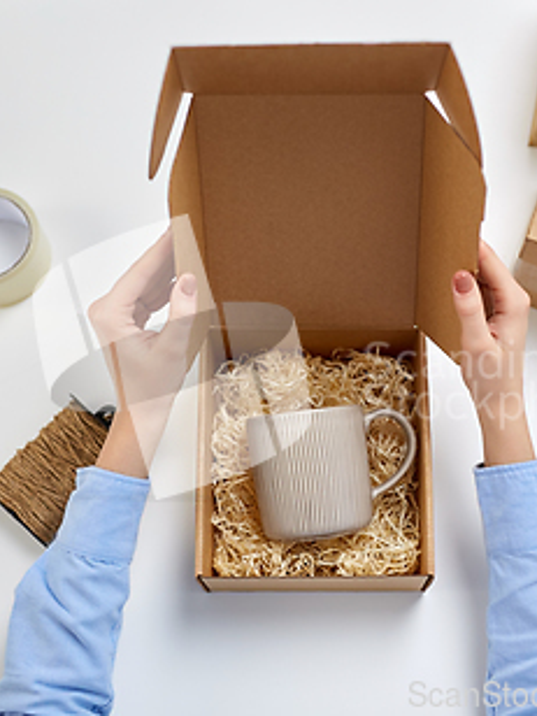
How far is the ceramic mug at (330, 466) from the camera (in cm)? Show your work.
Edges: (248, 452), (415, 452)
True span ≈ 14.5 cm
Span in pixels = 415 − 248 = 167 px
Focal length ≈ 730 px
Distance from the camera = focal length × true span / span in pixels = 730 × 14.5 / 167 = 63.4 cm
